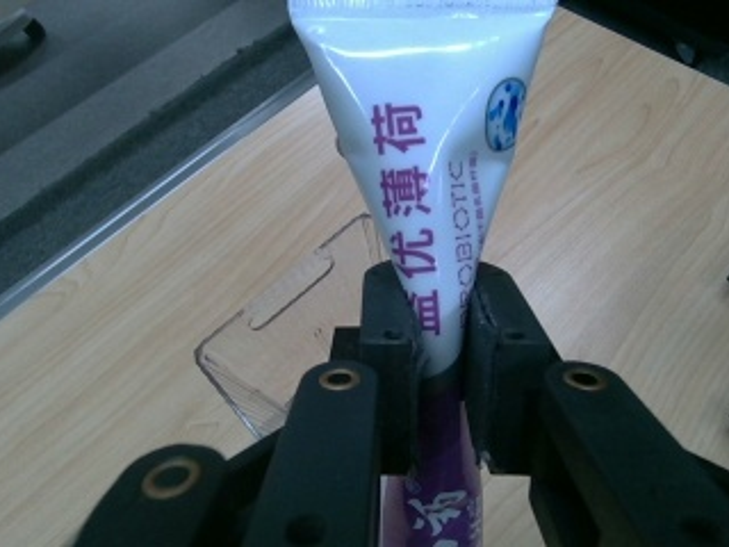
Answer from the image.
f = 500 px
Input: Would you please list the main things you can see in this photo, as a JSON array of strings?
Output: ["white and purple tube", "black gripper", "clear plastic tray", "light wood-grain table"]
Input: What's the range from the camera to the surface at (301, 488)? (in centimetres) Digits only.
Output: 5
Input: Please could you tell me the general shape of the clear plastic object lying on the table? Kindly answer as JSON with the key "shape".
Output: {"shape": "roughly rectangular, with rounded corners"}
Input: Find the depth of the toothpaste tube @ (436, 172). (in centimetres) Digits only.
Output: 8
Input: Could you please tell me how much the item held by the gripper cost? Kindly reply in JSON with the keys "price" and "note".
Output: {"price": null, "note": "I'm sorry, but the price can't be told from this photo."}
Input: Between the surface at (572, 324) and the toothpaste tube @ (436, 172), how far is it? (in centimetres) Digits only.
Output: 29
Input: Could you estimate how far the surface at (572, 324) is from the camera? (in centimetres) Digits only.
Output: 33
